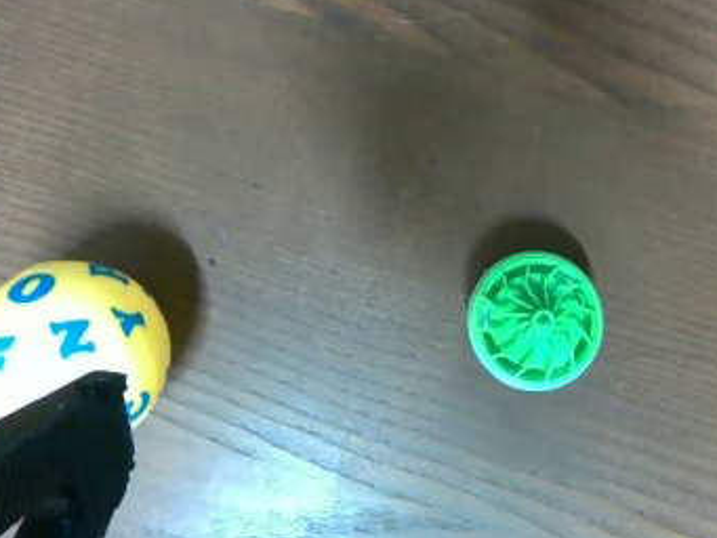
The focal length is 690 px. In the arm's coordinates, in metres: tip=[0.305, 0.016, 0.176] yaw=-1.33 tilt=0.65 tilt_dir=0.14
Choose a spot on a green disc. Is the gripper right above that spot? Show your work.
Green disc: pixel (535, 318)
Spot straight below the gripper: (408, 339)
Offset right in the picture ~ 0.047 m
Offset up in the picture ~ 0.009 m
Picture right, in the arm's axes = (cos(yaw), sin(yaw)) = (cos(-1.33), sin(-1.33)) = (0.238, -0.971)
Picture up, in the arm's axes = (-sin(yaw), cos(yaw)) = (0.971, 0.238)
Move = offset right * picture right + offset up * picture up = 0.047 * (0.238, -0.971) + 0.009 * (0.971, 0.238) = (0.020, -0.043) m
Goal = tip + move = (0.305, 0.016) + (0.020, -0.043) = (0.325, -0.027) m
Length of the move = sqrt(0.020**2 + (-0.043)**2) = 0.047 m
Lined up (within 0.02 m)? 0.047 >= 0.02, so no
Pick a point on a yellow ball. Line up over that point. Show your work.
Yellow ball: pixel (62, 341)
Spot straight below the gripper: (408, 339)
Offset right in the picture ~ -0.110 m
Offset up in the picture ~ 0.001 m
Picture right, in the arm's axes = (cos(yaw), sin(yaw)) = (cos(-1.33), sin(-1.33)) = (0.238, -0.971)
Picture up, in the arm's axes = (-sin(yaw), cos(yaw)) = (0.971, 0.238)
Move = offset right * picture right + offset up * picture up = -0.110 * (0.238, -0.971) + 0.001 * (0.971, 0.238) = (-0.025, 0.107) m
Goal = tip + move = (0.305, 0.016) + (-0.025, 0.107) = (0.280, 0.123) m
Length of the move = sqrt((-0.025)**2 + 0.107**2) = 0.110 m
Lined up already (within 0.02 m)? 0.110 >= 0.02, so no
